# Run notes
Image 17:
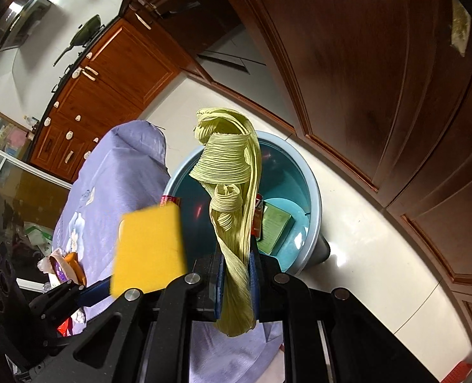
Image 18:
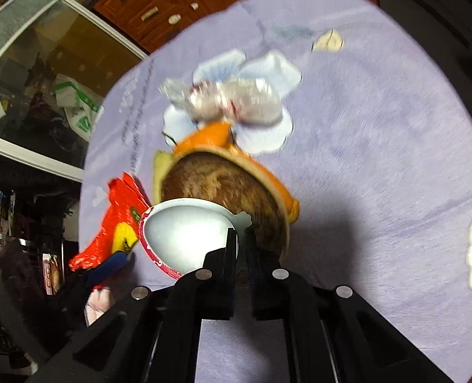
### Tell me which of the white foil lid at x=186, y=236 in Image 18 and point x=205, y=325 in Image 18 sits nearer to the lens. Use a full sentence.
Comparing the white foil lid at x=186, y=236 in Image 18 with point x=205, y=325 in Image 18, the nearer to the camera is the white foil lid at x=186, y=236 in Image 18.

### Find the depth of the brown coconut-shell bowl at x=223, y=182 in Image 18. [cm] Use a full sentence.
The camera is separated from the brown coconut-shell bowl at x=223, y=182 in Image 18 by 15.6 cm.

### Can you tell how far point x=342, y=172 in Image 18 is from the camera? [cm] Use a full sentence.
Point x=342, y=172 in Image 18 appears at a camera distance of 13.8 cm.

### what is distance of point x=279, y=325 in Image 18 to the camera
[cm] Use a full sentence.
Judging by eye, point x=279, y=325 in Image 18 is 13.3 cm from the camera.

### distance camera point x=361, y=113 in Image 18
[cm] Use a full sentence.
Along the camera's viewing axis, point x=361, y=113 in Image 18 is 13.6 cm out.

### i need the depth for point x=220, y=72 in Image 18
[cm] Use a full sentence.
The camera is separated from point x=220, y=72 in Image 18 by 21.4 cm.

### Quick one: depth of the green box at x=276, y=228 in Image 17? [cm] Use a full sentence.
The camera depth at the green box at x=276, y=228 in Image 17 is 39.7 cm.

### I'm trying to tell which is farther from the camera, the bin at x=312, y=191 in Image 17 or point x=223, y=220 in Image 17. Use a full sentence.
Seen from the camera, of the bin at x=312, y=191 in Image 17 and point x=223, y=220 in Image 17 the further one is the bin at x=312, y=191 in Image 17.

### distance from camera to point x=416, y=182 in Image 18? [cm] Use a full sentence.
The camera sees point x=416, y=182 in Image 18 at a depth of 10.7 cm.

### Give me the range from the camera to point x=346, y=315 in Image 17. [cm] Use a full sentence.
The estimated depth of point x=346, y=315 in Image 17 from the camera is 4.9 cm.

